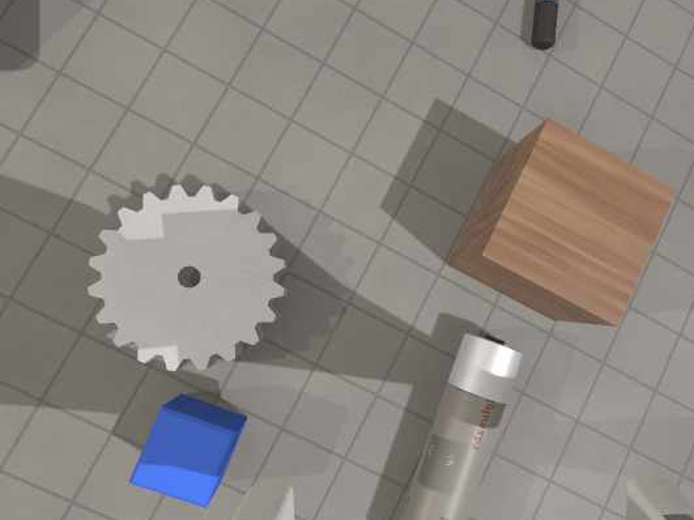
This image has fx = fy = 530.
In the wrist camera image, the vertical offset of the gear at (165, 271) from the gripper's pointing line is 49 mm up.
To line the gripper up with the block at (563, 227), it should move 27 mm to the right and 61 mm up.
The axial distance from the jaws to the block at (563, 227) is 22 mm.
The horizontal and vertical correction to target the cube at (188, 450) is 67 mm to the left and 5 mm up.
